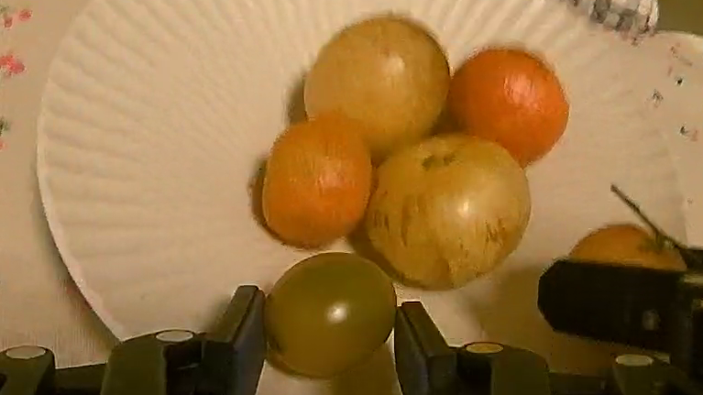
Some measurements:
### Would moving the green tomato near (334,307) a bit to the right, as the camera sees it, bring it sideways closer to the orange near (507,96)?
yes

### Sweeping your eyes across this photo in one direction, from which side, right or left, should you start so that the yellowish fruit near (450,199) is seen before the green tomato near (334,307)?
right

